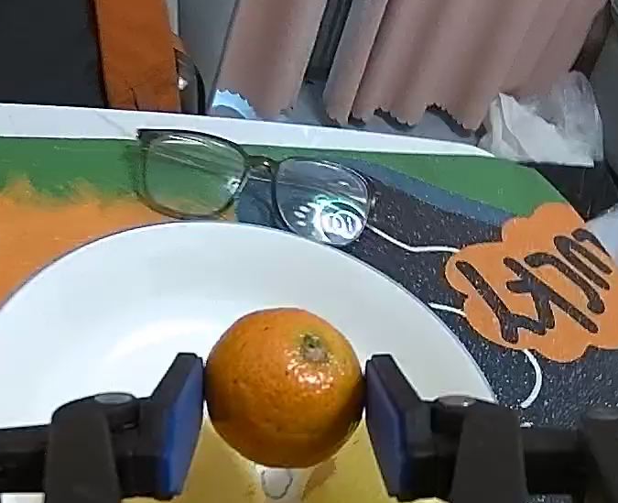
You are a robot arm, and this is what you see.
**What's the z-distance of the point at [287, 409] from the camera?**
The point at [287, 409] sits about 13.0 centimeters away.

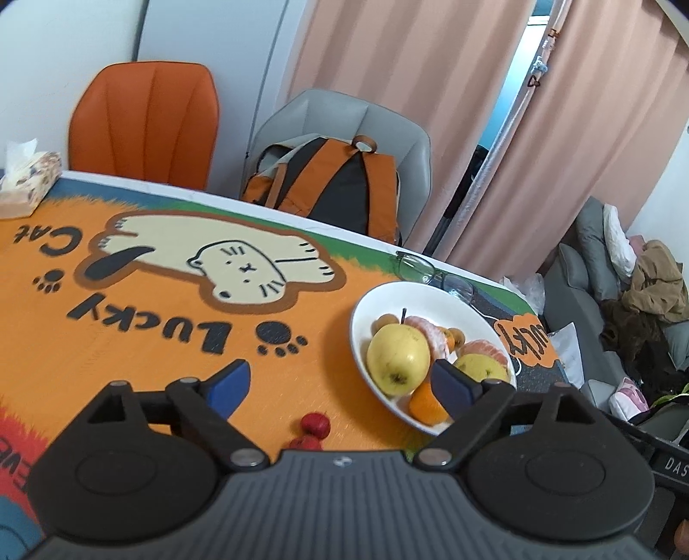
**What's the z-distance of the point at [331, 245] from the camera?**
The point at [331, 245] sits about 47.2 centimeters away.

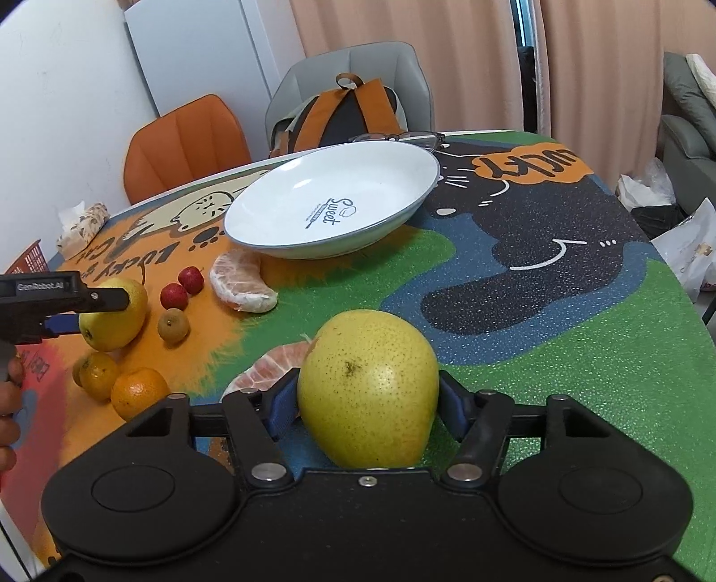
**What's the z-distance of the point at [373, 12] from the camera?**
The point at [373, 12] sits about 106.3 centimeters away.

